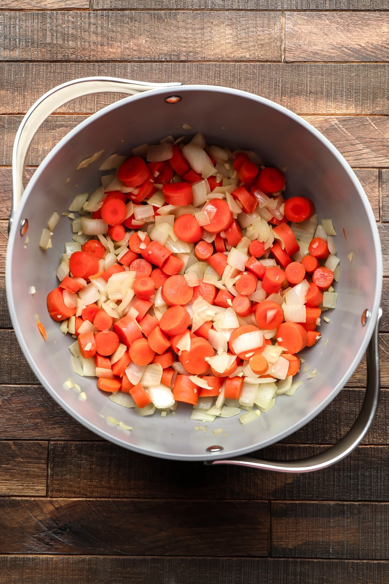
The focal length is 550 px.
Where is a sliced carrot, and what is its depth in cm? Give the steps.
Position in the image: (196, 356)
Edge pixels: (189, 372), (204, 338)
Apparent size = sqrt((204 - 189)^2 + (372 - 338)^2) = 37 px
Real size: about 3.0 cm
Depth = focal length * real size / apparent size = 550 * 3.0 / 37 = 44.6 cm
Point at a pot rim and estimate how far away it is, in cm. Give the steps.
Position in the image: (369, 321)
Edge pixels: (8, 283), (381, 263)
Apparent size = sqrt((381 - 8)^2 + (283 - 263)^2) = 374 px
Real size: about 26.1 cm
Depth = focal length * real size / apparent size = 550 * 26.1 / 374 = 38.4 cm
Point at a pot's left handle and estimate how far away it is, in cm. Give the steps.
Position in the image: (56, 103)
Edge pixels: (12, 158), (179, 83)
Apparent size = sqrt((179 - 12)^2 + (158 - 83)^2) = 183 px
Real size: about 12.9 cm
Depth = focal length * real size / apparent size = 550 * 12.9 / 183 = 38.8 cm
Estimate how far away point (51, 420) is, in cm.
50.0
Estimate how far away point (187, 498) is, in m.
0.498
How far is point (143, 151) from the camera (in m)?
0.460
